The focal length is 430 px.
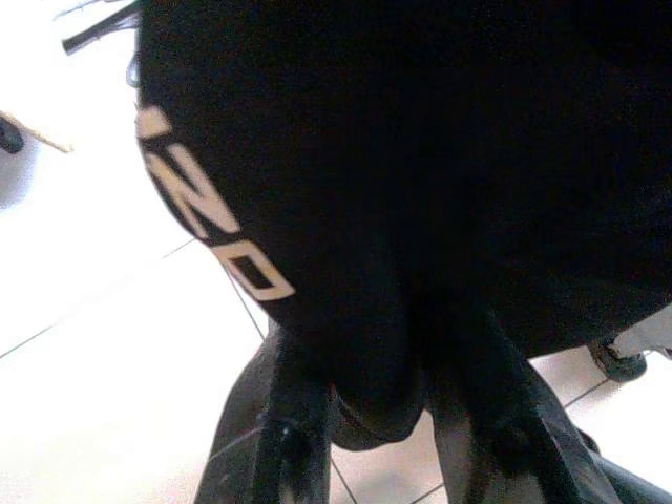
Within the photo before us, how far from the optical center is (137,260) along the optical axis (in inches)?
28.76

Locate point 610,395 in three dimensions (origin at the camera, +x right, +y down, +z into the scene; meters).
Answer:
(0.432, 0.228, 0.672)

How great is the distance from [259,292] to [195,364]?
69.1cm

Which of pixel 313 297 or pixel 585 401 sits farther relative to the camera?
pixel 585 401

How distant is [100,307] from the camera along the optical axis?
0.723 metres

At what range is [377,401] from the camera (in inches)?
3.13

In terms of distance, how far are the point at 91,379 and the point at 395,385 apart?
2.555ft

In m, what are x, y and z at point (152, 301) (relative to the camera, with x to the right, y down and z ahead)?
(-0.313, 0.084, 0.714)

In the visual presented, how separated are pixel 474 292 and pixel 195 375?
680mm

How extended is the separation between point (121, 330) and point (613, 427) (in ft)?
2.659

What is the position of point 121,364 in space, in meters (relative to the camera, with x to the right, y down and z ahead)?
(-0.361, 0.187, 0.703)

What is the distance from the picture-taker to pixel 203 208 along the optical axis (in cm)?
6.4

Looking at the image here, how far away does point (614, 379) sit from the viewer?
2.230 feet

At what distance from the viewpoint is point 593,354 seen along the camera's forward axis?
2.217 feet

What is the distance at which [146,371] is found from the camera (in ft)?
2.283

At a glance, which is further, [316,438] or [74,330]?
[74,330]

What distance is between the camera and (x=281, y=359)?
6.8 cm

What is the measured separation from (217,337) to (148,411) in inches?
6.32

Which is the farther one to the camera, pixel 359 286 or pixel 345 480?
pixel 345 480

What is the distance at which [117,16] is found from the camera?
80.0 cm

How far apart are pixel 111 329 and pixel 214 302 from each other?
0.182 meters
